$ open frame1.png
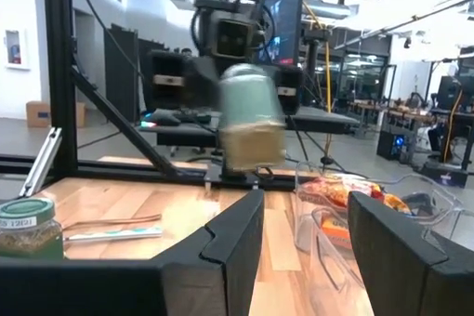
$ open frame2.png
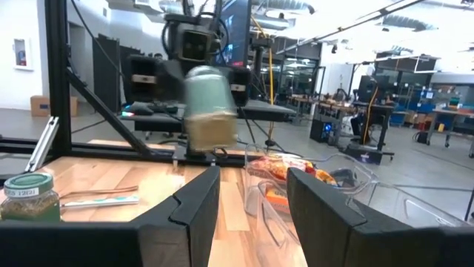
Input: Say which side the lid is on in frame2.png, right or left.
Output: Left
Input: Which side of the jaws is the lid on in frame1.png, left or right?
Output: Left
